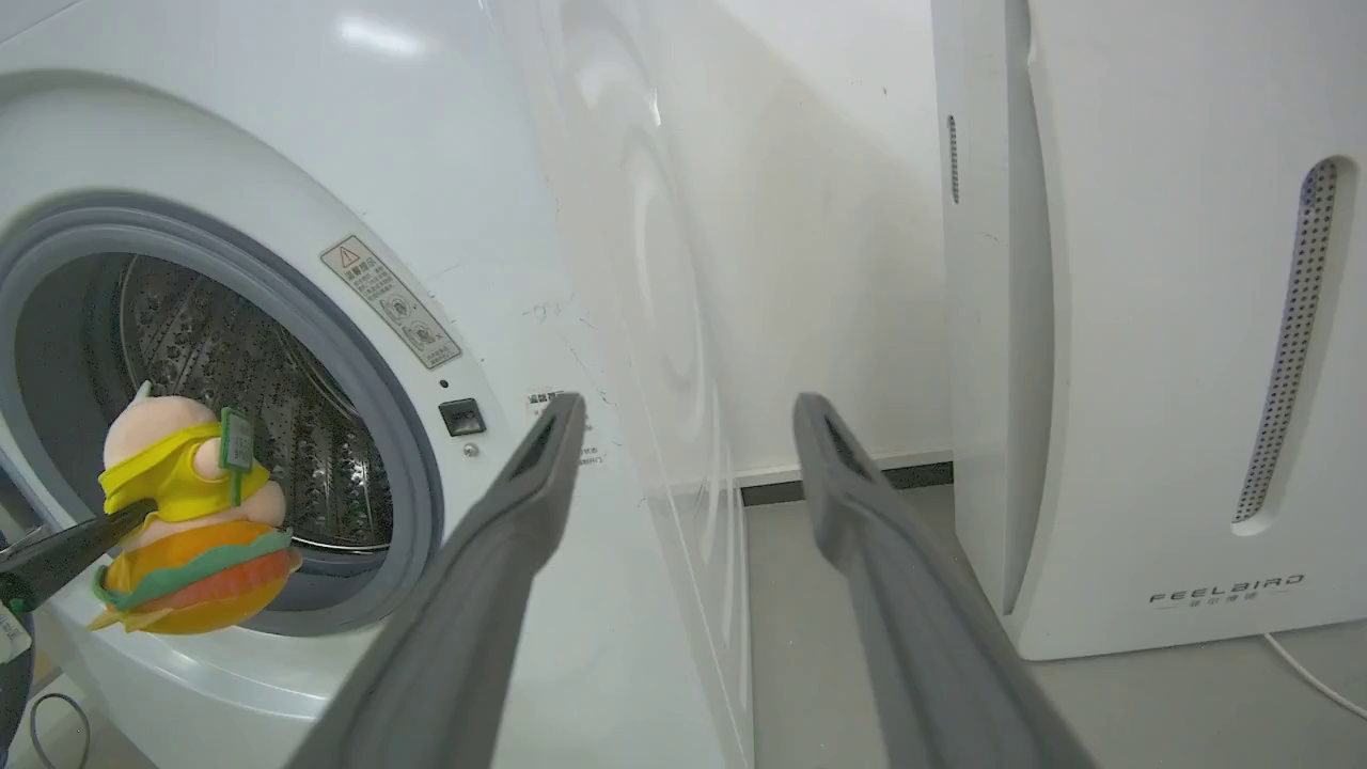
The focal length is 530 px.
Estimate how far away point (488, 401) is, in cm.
30.2
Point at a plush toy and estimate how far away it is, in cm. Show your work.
Position in the image: (201, 567)
Endpoints: (192, 632), (208, 409)
Size in the image = √((208 − 192)² + (632 − 409)²) = 224 px
Actual size ≈ 13.9 cm
Depth = focal length × actual size ÷ size in the image = 530 × 13.9 ÷ 224 = 32.9 cm
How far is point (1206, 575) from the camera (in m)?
0.48
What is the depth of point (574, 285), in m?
0.25
